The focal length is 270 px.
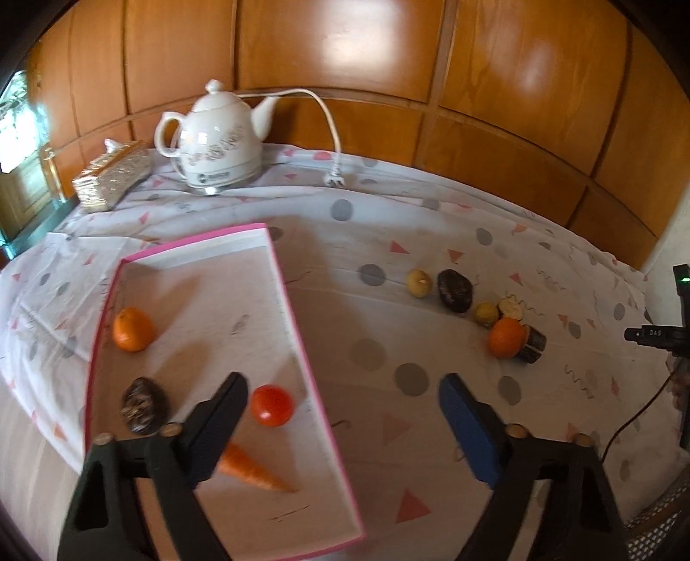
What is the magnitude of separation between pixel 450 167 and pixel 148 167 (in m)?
0.669

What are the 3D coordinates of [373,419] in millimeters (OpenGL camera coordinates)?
(23, -88, -182)

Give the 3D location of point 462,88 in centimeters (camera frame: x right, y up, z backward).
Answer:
(20.9, 37.0, -31.5)

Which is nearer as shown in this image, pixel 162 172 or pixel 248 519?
pixel 248 519

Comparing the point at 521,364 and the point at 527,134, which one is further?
the point at 527,134

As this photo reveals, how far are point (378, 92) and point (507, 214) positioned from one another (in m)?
0.327

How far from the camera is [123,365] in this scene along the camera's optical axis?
0.178 metres

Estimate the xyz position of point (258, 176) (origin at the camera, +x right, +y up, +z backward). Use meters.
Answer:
(-0.152, 0.225, -0.428)

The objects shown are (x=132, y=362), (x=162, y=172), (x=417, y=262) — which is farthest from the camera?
(x=162, y=172)

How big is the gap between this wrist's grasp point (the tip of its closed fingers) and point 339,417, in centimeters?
7.1

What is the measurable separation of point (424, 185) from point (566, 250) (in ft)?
0.981

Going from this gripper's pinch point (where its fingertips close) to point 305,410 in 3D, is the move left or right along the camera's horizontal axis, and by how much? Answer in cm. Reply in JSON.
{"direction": "left", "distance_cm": 2.7}

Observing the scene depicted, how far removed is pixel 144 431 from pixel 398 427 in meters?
0.191

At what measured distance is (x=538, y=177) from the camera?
15.16 inches

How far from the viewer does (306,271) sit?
27.5 cm

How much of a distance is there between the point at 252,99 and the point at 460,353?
0.562 metres

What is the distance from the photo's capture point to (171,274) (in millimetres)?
254

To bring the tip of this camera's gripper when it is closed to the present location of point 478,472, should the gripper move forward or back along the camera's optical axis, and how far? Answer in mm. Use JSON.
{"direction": "back", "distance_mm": 66}

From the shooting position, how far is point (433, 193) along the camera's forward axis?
0.420m

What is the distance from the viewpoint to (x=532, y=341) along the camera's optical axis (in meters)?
0.211

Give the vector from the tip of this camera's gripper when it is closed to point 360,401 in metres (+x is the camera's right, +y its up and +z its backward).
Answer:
(0.014, -0.041, -0.060)

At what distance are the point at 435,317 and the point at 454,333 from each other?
25mm

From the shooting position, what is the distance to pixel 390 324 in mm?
242

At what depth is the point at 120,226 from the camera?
12.73 inches

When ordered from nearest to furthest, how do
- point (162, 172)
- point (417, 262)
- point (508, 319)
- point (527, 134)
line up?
point (508, 319) → point (417, 262) → point (527, 134) → point (162, 172)

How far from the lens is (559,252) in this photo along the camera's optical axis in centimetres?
35.8

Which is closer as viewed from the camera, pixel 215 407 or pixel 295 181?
pixel 215 407
